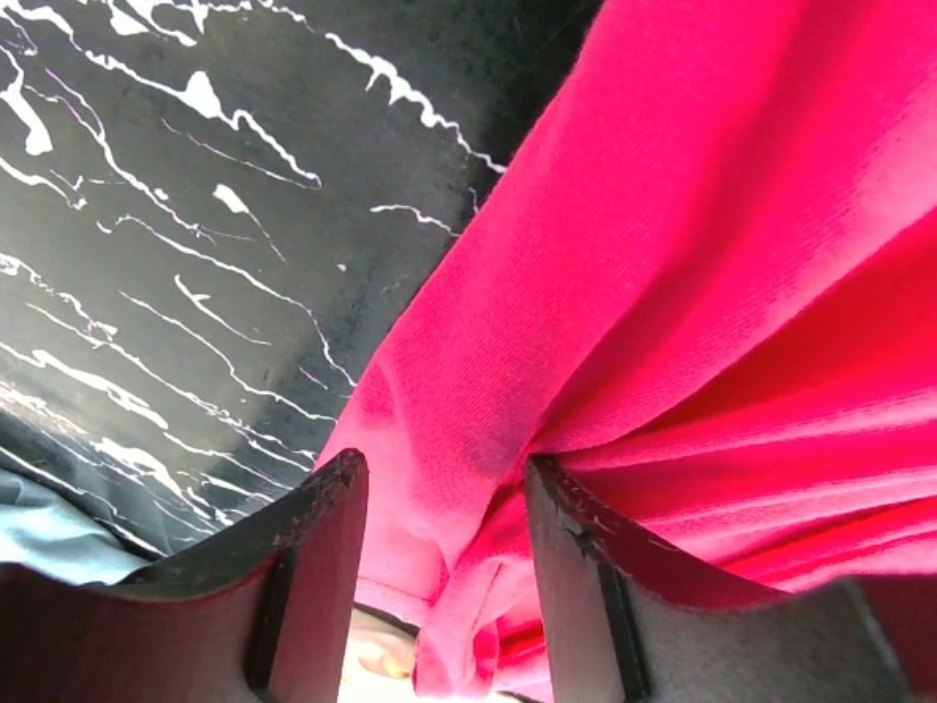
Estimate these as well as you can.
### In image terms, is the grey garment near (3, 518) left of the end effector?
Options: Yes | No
Yes

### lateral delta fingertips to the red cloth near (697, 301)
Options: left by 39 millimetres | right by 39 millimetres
right by 39 millimetres

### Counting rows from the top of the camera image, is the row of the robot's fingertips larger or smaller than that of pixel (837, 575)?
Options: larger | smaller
smaller

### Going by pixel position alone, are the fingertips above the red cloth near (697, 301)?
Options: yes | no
no

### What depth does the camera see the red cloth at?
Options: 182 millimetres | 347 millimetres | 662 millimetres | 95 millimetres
95 millimetres

